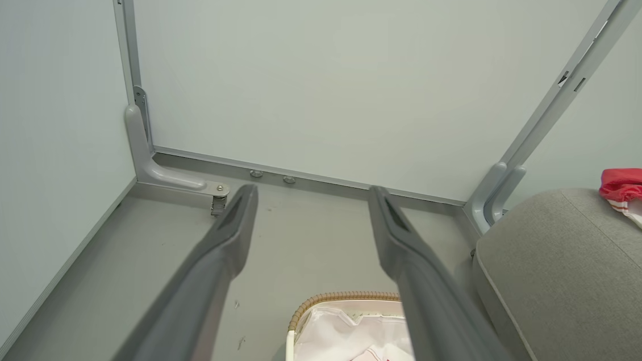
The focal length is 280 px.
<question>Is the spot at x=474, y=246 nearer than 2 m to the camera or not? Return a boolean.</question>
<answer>True</answer>
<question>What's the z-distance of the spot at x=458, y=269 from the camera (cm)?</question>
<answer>74.6 cm</answer>
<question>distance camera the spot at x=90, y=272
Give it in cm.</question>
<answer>49.6 cm</answer>
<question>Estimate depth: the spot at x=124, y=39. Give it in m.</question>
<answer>0.461 m</answer>
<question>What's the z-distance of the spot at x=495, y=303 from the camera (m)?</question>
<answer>0.577 m</answer>
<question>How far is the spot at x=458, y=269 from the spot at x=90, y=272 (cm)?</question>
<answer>84.9 cm</answer>
